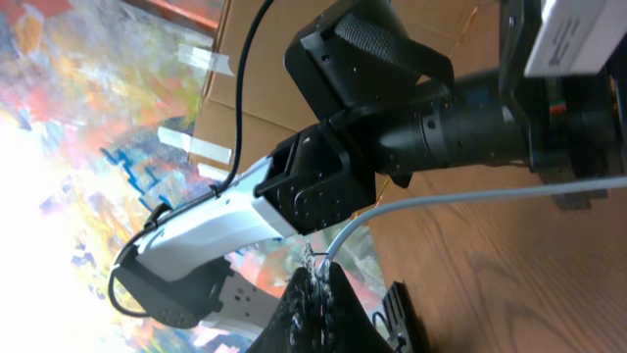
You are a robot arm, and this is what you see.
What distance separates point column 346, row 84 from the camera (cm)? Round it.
19 cm
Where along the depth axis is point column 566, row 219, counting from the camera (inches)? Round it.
14 in
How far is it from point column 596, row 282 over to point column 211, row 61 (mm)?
884 mm
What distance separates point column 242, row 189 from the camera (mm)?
266 mm
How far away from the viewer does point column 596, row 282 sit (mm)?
308 mm
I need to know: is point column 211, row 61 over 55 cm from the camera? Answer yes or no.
Yes
